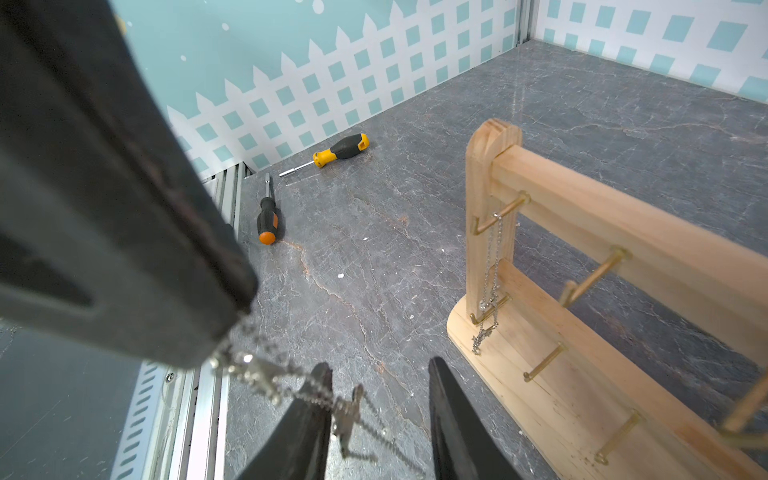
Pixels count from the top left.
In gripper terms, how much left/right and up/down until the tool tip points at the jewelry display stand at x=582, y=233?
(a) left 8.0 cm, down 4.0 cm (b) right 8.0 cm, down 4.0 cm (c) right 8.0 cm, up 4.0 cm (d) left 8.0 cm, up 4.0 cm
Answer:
c
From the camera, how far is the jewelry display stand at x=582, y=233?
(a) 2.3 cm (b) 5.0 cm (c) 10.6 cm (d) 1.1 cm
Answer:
c
